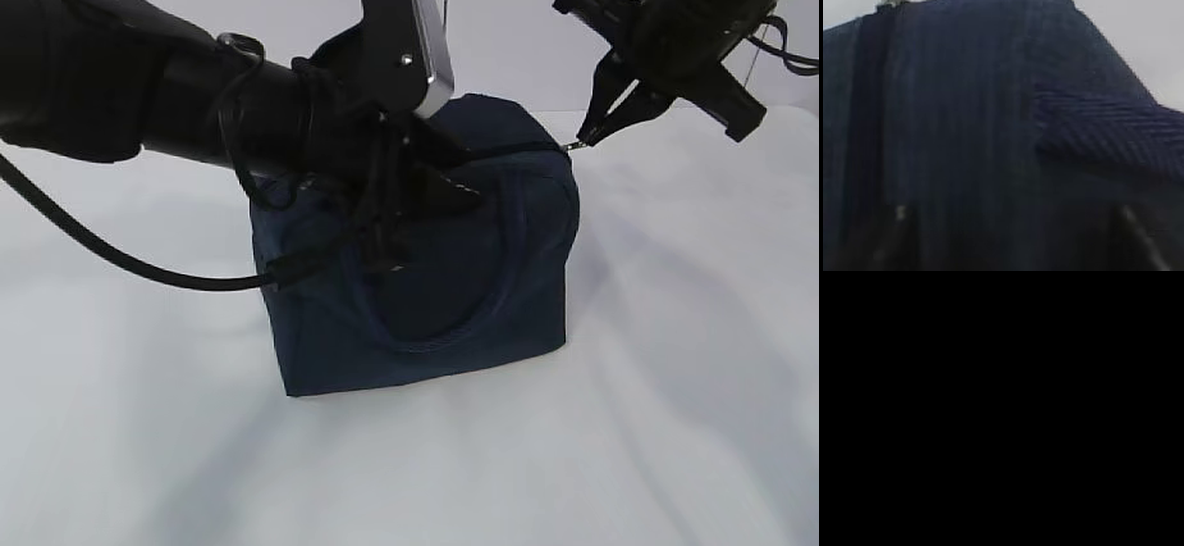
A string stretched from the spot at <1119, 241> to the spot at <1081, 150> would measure 2.0 cm.
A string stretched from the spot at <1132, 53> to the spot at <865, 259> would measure 28.6 cm.
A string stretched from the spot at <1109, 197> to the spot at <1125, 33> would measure 26.6 cm.
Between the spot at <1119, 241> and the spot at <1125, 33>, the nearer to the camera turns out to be the spot at <1119, 241>.
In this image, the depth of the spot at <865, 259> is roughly 9.3 cm.
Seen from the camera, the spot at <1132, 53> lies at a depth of 35.7 cm.
